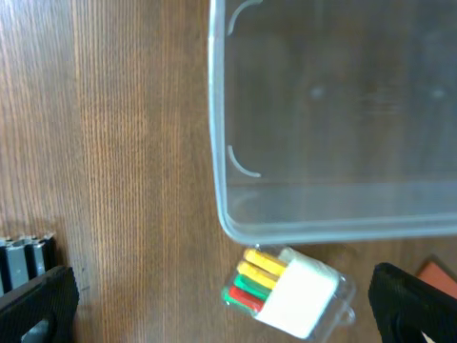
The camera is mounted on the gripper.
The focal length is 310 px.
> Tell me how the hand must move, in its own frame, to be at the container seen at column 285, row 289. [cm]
Measured from the fingertips in the tool frame, the container seen at column 285, row 289 lies 5.2 centimeters to the right, 13.8 centimeters down and 12.7 centimeters forward.
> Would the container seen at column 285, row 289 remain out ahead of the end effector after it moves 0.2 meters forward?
No.
